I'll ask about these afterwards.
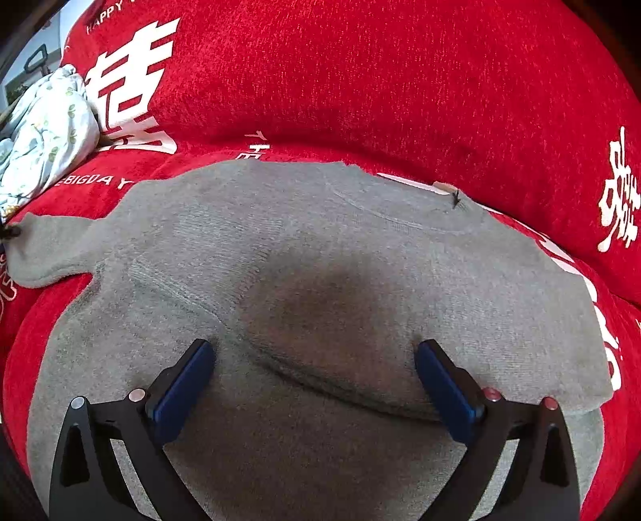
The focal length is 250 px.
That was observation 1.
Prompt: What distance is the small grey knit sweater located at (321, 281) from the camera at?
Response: 141 mm

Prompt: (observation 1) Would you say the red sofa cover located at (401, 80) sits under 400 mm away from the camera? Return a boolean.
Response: true

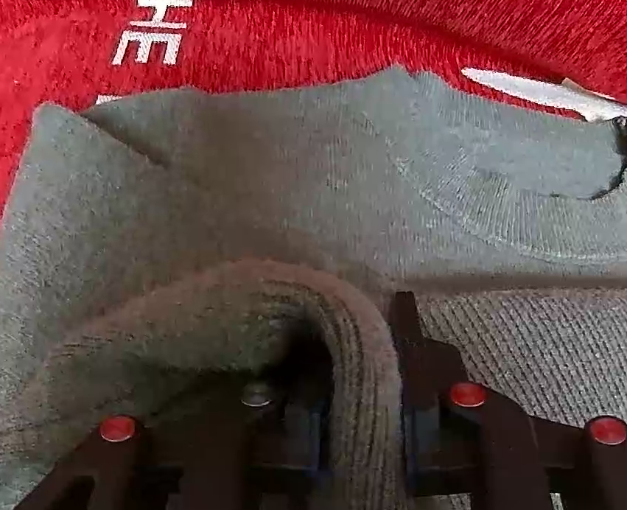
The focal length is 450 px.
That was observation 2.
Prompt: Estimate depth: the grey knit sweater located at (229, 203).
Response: 146 mm

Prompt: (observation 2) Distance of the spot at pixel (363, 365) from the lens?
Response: 91 mm

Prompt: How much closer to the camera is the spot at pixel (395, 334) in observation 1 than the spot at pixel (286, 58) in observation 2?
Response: 81 mm

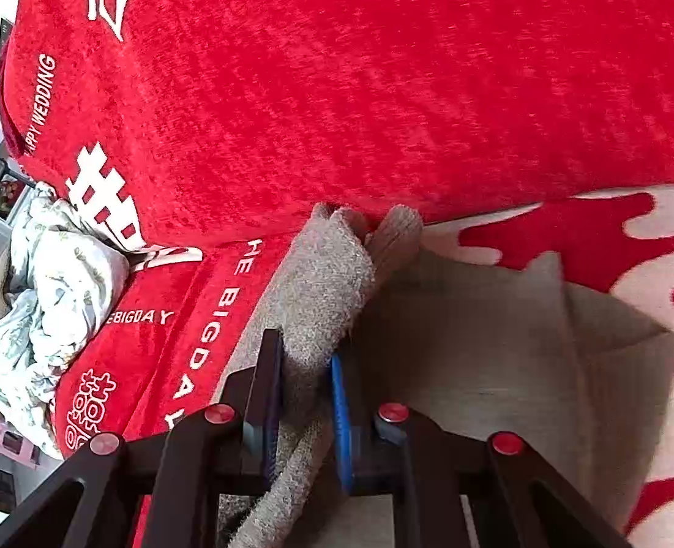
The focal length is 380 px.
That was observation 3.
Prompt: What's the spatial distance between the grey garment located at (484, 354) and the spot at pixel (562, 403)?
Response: 58 mm

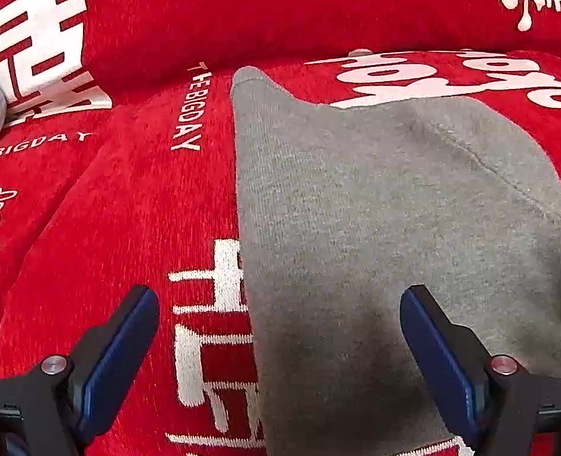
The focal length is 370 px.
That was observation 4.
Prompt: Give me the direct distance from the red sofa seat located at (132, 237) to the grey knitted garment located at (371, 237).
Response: 196 mm

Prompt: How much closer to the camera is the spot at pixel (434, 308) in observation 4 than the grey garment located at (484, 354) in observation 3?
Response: 98 mm

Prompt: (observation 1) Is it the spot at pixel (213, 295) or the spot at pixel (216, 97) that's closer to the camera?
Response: the spot at pixel (213, 295)

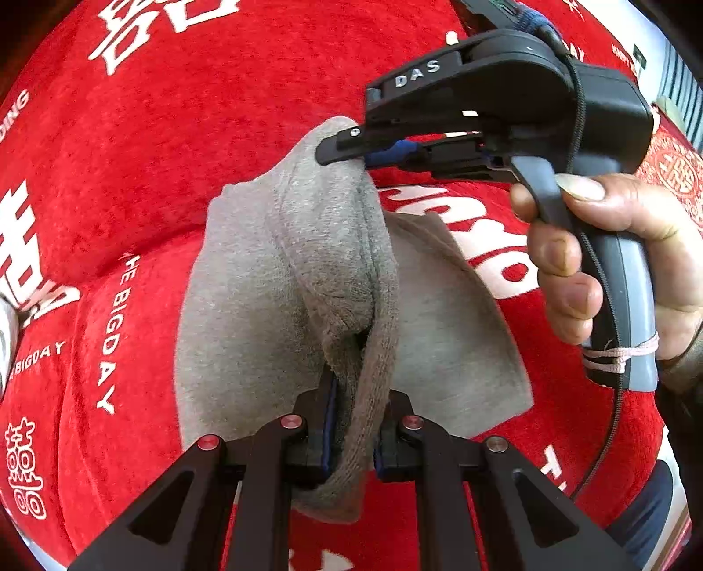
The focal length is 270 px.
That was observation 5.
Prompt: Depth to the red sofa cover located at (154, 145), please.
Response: 210 mm

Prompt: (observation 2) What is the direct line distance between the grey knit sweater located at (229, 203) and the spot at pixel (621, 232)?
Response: 174 mm

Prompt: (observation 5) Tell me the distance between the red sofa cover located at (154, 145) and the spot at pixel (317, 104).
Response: 199 mm

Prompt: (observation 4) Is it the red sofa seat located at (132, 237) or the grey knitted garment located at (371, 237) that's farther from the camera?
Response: the red sofa seat

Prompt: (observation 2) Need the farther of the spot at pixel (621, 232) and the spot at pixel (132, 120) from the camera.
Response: the spot at pixel (621, 232)

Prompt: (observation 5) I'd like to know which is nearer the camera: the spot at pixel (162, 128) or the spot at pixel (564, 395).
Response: the spot at pixel (564, 395)

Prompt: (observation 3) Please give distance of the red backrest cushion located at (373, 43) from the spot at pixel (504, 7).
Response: 73 mm

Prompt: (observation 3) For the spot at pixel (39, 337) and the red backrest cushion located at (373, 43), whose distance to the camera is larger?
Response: the spot at pixel (39, 337)

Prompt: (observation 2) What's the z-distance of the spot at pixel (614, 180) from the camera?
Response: 192 mm

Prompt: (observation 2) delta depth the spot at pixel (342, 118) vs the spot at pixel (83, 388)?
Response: 69 mm

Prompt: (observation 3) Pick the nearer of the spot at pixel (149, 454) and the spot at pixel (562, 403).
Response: the spot at pixel (149, 454)

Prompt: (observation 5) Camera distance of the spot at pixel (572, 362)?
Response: 188 mm

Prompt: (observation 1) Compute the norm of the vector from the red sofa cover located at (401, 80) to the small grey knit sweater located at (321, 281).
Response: 213 mm

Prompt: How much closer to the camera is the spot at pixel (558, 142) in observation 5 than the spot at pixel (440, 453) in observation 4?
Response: 101 mm

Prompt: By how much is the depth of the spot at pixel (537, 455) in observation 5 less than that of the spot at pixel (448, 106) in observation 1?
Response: 26 mm

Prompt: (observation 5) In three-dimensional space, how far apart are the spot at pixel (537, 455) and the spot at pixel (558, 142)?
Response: 207 mm

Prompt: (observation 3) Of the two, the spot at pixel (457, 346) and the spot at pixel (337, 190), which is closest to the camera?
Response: the spot at pixel (457, 346)

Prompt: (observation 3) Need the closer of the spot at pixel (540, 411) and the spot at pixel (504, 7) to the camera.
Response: the spot at pixel (504, 7)

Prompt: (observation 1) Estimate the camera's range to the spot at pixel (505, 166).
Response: 188 mm

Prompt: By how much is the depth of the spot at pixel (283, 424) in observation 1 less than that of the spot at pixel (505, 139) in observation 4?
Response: 118 mm

